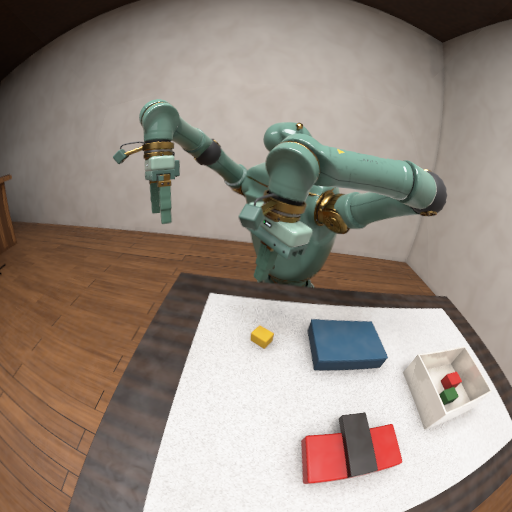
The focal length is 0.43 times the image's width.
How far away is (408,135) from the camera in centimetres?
199.1

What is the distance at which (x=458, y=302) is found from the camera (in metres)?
1.653

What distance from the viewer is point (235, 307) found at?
1.970 ft

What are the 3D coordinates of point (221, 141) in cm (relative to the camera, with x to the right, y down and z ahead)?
(-39.2, -130.0, 223.9)

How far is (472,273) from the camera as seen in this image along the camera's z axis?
59.01 inches

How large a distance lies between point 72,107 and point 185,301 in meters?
3.684

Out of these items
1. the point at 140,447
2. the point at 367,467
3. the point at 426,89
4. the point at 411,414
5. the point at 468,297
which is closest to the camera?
the point at 367,467

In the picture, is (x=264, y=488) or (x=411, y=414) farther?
(x=411, y=414)

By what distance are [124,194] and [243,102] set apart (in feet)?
6.406

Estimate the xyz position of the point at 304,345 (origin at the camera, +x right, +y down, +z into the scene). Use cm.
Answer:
(11.9, 21.9, 49.8)

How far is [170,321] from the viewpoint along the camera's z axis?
0.528 meters

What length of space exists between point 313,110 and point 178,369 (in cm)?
258.5

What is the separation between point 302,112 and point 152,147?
89.88 inches

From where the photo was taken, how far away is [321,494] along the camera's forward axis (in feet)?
0.617

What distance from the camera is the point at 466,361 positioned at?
35.0 centimetres

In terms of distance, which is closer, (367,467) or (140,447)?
(367,467)

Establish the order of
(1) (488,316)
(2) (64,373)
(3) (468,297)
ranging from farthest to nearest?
(3) (468,297) → (1) (488,316) → (2) (64,373)

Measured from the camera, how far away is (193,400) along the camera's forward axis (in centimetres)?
34.2

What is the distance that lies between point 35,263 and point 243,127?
3.045 meters

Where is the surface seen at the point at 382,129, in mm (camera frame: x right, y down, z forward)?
(1513, -1513, 2014)

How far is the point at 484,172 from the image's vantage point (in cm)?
127.1

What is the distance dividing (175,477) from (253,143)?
8.522 feet

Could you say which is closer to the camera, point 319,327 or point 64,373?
point 319,327
